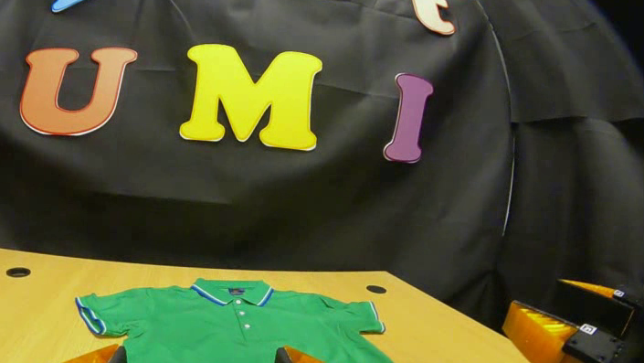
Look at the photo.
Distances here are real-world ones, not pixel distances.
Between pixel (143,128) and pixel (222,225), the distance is 13.0 inches.
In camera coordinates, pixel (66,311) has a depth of 10.9 inches.
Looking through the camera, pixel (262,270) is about 28.2 inches away.
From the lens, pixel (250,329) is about 14.7 inches away.
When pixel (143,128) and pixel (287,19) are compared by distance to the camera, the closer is pixel (143,128).
